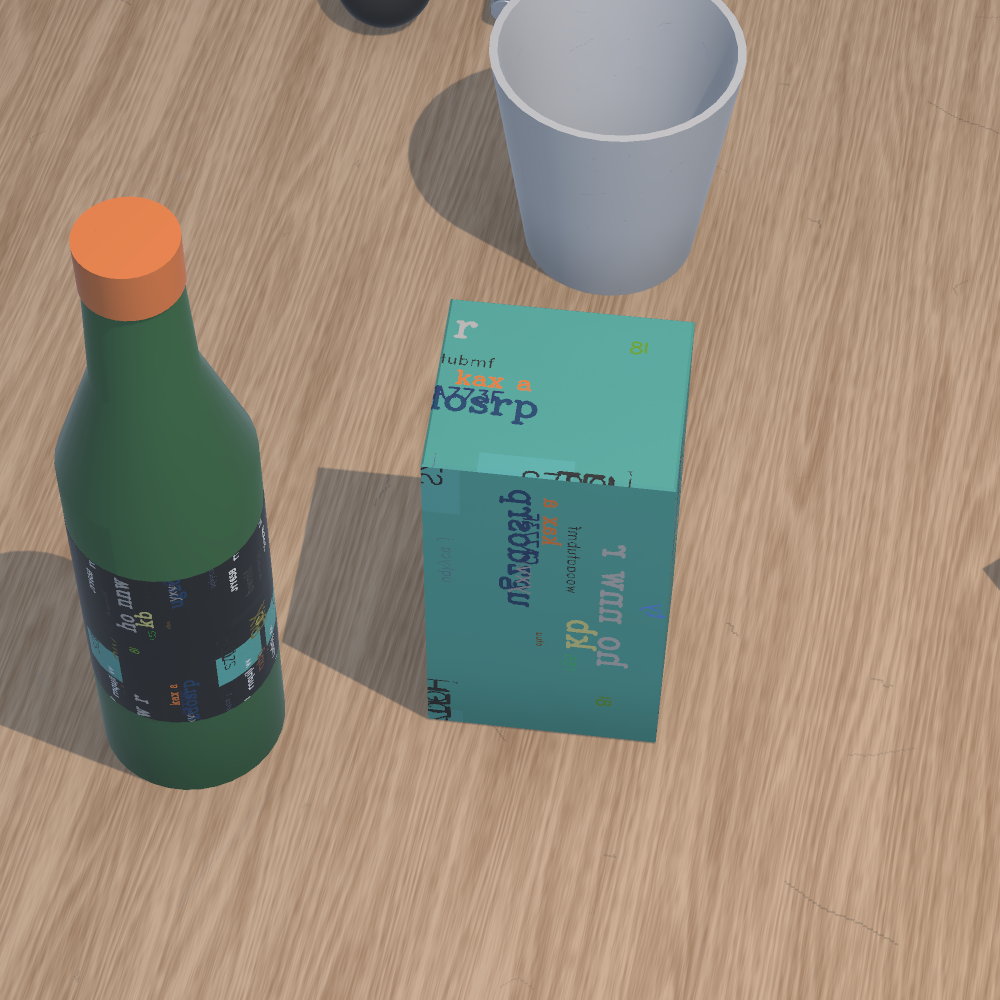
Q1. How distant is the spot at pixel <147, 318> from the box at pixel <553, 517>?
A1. I get 147 mm.

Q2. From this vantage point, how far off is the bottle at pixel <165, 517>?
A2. Maybe 836 mm.

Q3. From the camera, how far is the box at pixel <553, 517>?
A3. About 870 mm from the camera.

